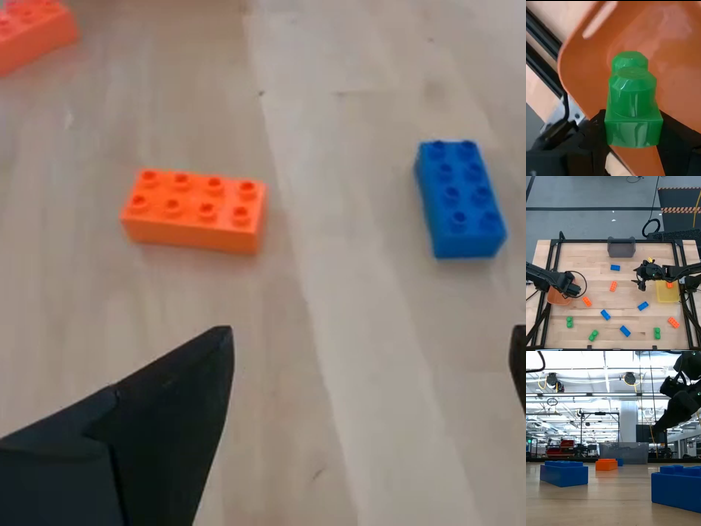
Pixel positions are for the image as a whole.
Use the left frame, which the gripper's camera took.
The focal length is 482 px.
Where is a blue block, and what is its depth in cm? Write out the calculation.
Location: (462, 196)
Edge pixels: (422, 208), (492, 191)
Span in pixels = √((492 − 422)² + (208 − 191)²) = 72 px
Actual span ≈ 3.5 cm
Distance = focal length × actual span ÷ span in pixels = 482 × 3.5 ÷ 72 = 23.4 cm
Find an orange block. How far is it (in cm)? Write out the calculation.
Location: (192, 212)
Edge pixels: (125, 202), (265, 219)
Span in pixels = √((265 − 125)² + (219 − 202)²) = 141 px
Actual span ≈ 6.4 cm
Distance = focal length × actual span ÷ span in pixels = 482 × 6.4 ÷ 141 = 21.9 cm
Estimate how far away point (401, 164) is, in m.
0.276
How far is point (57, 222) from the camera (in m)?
0.239
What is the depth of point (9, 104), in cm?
28.4
